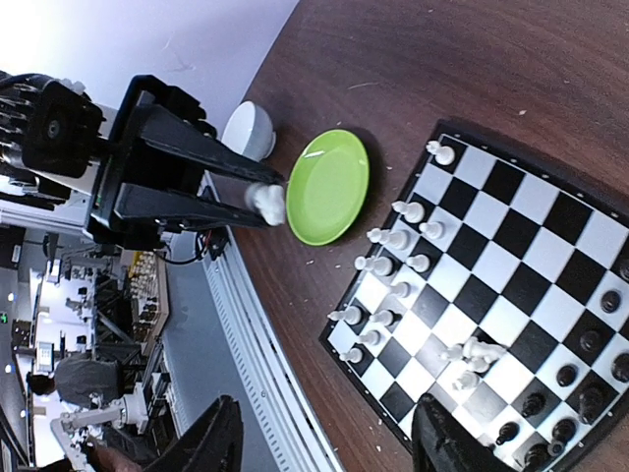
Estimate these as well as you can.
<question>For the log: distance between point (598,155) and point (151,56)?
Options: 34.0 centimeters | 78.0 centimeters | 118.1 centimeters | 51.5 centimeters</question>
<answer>78.0 centimeters</answer>
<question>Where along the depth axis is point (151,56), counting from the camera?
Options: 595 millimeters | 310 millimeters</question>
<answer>595 millimeters</answer>
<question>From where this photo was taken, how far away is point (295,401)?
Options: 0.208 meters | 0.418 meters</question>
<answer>0.418 meters</answer>
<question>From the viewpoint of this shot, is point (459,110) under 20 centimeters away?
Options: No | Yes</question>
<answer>No</answer>
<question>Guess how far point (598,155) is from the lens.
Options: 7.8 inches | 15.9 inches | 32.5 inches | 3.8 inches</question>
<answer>7.8 inches</answer>
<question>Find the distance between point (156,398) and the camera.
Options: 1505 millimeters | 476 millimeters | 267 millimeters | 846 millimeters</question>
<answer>846 millimeters</answer>
